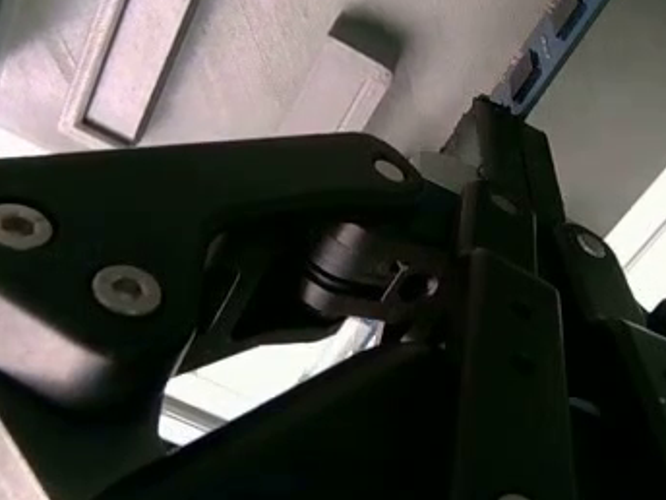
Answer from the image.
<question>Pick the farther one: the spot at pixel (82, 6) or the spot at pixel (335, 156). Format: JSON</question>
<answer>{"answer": "spot at pixel (82, 6)"}</answer>
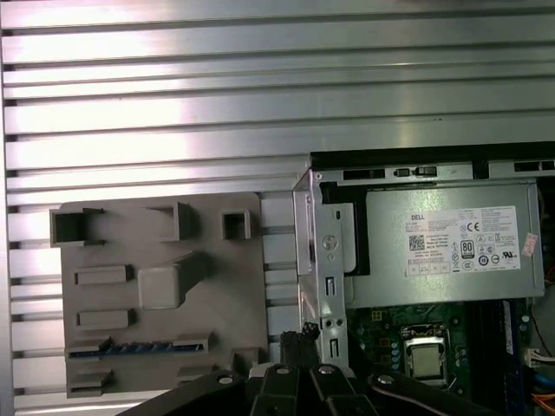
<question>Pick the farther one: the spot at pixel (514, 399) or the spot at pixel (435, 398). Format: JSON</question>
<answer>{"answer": "spot at pixel (514, 399)"}</answer>
